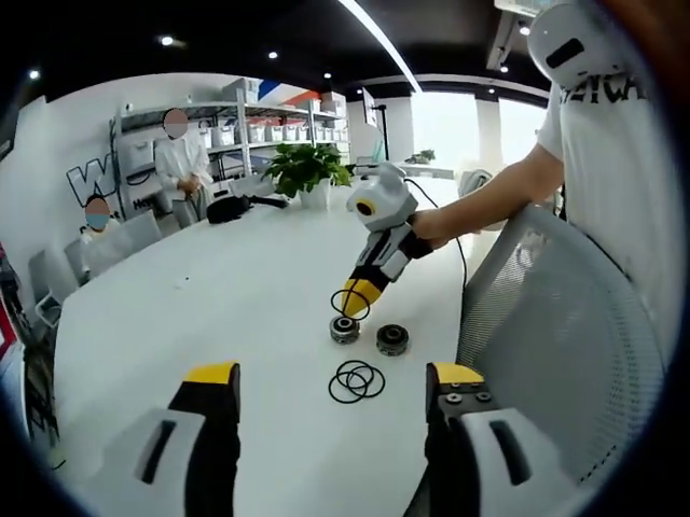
Input: How far does the camera sit from pixel (354, 139)? Report lengths in cm. Just the number.
Output: 537.6
Input: How far off is pixel (522, 186) from whoever took this picture? Report lengths in cm. Just the number.
Output: 26.4
Input: Checking: how far is pixel (436, 221) from my camera right now? Report lengths in cm. Just the number.
Output: 29.3
